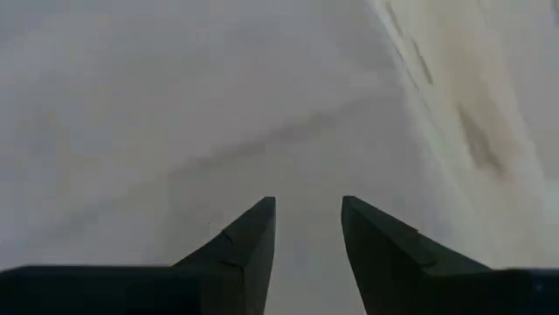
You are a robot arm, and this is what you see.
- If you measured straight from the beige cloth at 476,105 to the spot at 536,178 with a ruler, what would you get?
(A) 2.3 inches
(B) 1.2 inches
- (A) 2.3 inches
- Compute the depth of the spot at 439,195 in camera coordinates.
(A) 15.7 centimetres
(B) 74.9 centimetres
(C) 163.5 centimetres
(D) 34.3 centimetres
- (A) 15.7 centimetres
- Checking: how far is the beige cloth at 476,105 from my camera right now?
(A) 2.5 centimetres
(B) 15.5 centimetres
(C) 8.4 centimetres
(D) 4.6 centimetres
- (B) 15.5 centimetres
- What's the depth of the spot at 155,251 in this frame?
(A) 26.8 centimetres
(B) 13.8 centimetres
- (B) 13.8 centimetres
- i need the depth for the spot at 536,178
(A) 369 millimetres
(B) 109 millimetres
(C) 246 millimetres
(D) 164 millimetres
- (D) 164 millimetres
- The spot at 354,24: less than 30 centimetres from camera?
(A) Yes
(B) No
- (A) Yes
